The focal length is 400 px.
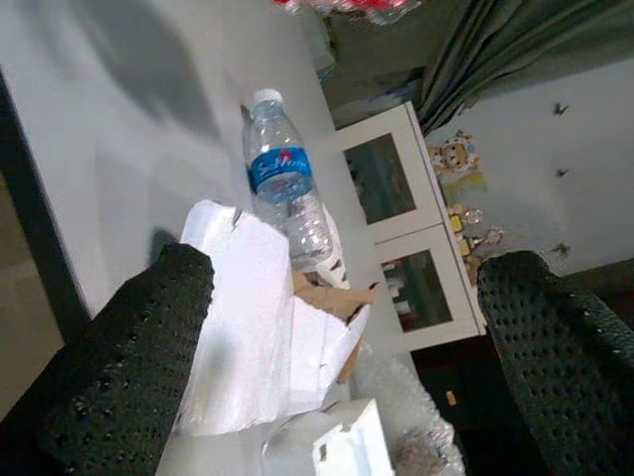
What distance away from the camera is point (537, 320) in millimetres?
75

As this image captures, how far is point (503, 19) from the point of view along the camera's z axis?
1283 millimetres

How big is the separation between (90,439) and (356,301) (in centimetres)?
28.8

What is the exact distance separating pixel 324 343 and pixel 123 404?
25.0 centimetres

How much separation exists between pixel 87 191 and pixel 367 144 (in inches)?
41.87

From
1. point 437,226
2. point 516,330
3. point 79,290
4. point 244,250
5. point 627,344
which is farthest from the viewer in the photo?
point 437,226

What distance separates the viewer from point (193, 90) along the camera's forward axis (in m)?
0.27

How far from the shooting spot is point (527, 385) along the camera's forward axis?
0.255ft

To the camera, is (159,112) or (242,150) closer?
(159,112)

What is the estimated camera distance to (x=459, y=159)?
133.4 cm

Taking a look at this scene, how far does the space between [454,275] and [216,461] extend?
1.09 metres

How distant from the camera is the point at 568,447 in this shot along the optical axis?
6.7cm

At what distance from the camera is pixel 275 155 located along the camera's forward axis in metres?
0.32

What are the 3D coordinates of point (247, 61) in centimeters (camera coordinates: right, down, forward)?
(-6.8, -17.0, 39.8)

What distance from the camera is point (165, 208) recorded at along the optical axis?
0.20m

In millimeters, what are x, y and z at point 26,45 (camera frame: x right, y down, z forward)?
(-113, -74, 158)

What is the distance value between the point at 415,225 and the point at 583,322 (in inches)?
44.86

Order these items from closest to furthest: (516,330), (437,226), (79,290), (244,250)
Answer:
1. (516,330)
2. (79,290)
3. (244,250)
4. (437,226)

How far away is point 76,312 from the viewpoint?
151mm

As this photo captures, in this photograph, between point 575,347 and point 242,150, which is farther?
point 242,150

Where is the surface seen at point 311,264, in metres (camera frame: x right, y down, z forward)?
(-0.004, 0.026, 0.333)

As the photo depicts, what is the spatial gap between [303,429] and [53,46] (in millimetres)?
238

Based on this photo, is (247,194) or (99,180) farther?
(247,194)
